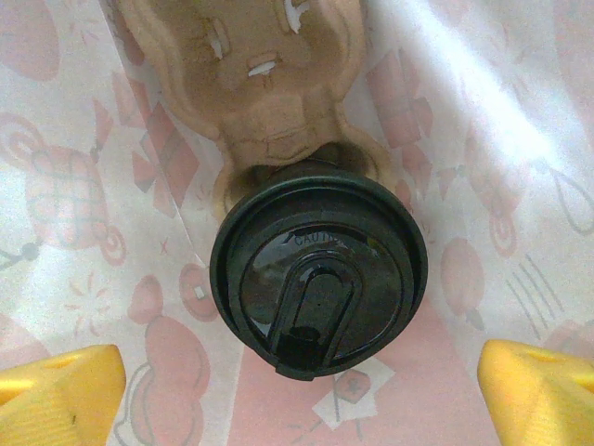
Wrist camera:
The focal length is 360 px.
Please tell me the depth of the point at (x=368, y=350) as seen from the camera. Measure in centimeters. 14.4 cm.
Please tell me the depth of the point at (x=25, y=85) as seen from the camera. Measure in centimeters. 11.0 cm.
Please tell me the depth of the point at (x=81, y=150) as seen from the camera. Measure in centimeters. 13.0 cm.
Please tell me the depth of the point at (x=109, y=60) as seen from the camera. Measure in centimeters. 15.8 cm.
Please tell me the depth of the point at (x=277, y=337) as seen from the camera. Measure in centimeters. 14.1 cm.
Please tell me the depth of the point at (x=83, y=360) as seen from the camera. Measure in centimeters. 8.0 cm.
